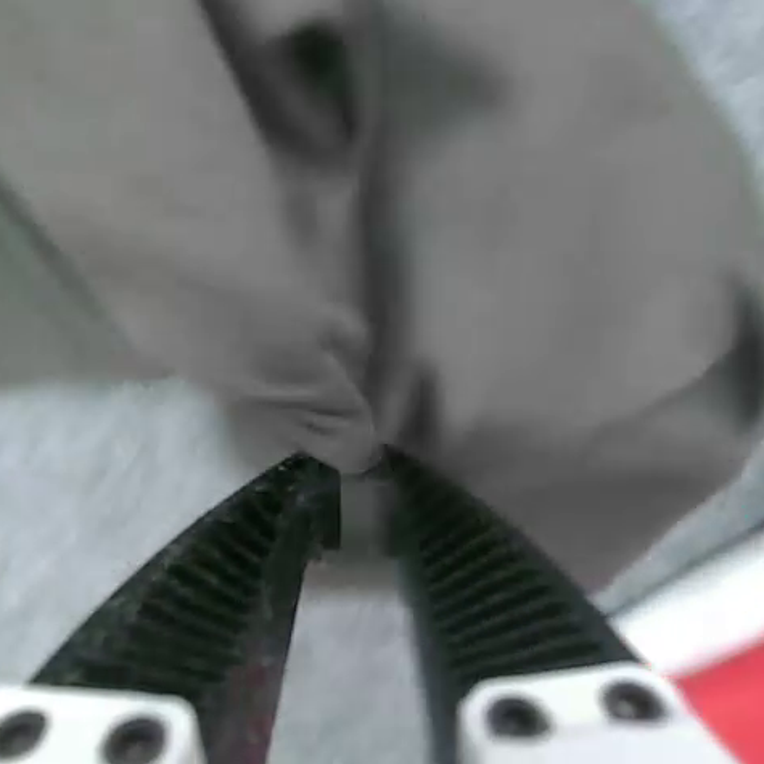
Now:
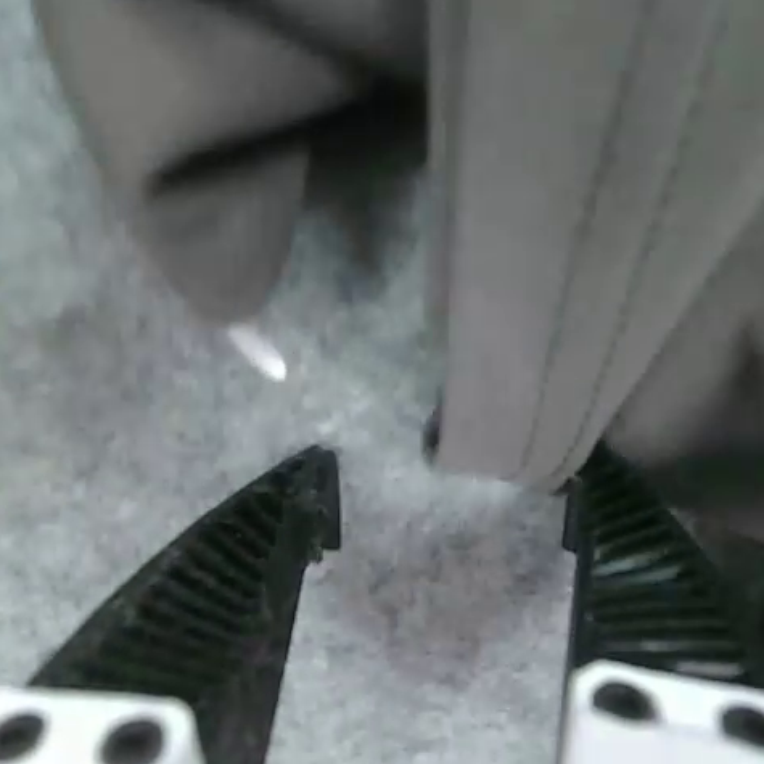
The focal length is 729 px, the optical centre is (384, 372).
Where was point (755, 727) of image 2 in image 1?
on the gripper
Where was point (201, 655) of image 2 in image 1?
on the gripper
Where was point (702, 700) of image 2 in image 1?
on the gripper
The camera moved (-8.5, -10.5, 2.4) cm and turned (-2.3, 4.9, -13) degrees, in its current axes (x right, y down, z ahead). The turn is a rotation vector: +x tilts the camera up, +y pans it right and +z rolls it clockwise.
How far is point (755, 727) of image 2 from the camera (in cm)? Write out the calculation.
Same point in image 1: it moves with the camera, so can't triangulate
Depth ≈ 7.3 cm
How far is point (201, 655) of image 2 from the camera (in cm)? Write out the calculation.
Same point in image 1: it moves with the camera, so can't triangulate
Depth ≈ 8.7 cm
